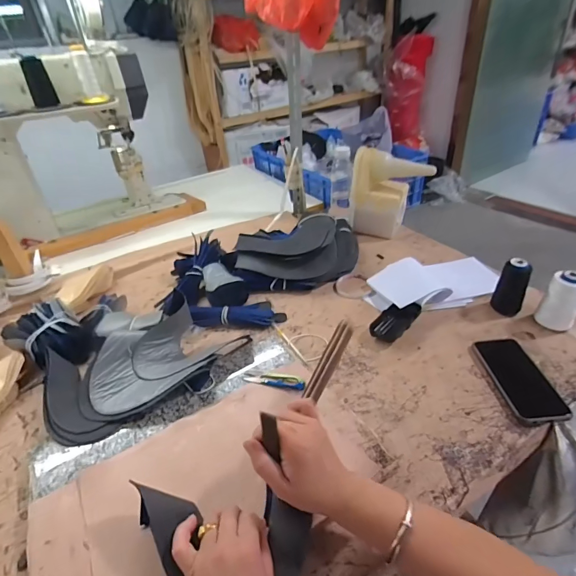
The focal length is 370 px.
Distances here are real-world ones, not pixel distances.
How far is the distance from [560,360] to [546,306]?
0.317 feet

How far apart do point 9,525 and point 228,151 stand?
2100 millimetres

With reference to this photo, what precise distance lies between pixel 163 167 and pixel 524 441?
2456 mm

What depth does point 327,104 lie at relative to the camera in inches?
103.97

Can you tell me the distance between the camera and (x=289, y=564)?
0.384m

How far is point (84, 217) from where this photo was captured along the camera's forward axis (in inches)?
41.71

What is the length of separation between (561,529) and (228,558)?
533mm

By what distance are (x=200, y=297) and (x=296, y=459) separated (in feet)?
1.617

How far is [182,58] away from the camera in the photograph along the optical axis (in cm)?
203.4

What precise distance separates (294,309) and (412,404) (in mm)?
291

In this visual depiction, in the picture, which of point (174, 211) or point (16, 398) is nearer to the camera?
point (16, 398)

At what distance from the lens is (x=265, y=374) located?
570 mm

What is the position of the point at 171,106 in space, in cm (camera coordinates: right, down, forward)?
(-71.1, -110.5, 222.2)

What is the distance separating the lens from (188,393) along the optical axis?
55.9 centimetres

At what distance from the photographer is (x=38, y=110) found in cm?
83.0

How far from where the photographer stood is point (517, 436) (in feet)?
1.595

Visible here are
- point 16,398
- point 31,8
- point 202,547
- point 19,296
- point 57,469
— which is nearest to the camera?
point 202,547

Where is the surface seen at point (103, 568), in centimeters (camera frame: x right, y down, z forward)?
(-19.2, 29.0, 37.9)

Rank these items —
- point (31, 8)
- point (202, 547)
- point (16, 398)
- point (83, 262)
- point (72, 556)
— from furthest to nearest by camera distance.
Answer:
point (31, 8) → point (83, 262) → point (16, 398) → point (72, 556) → point (202, 547)

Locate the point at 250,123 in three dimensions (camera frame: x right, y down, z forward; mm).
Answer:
(-230, -1000, 2220)

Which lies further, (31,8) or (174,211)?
(31,8)

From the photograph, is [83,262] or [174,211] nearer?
[83,262]

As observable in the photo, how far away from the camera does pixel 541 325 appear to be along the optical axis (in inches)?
25.81
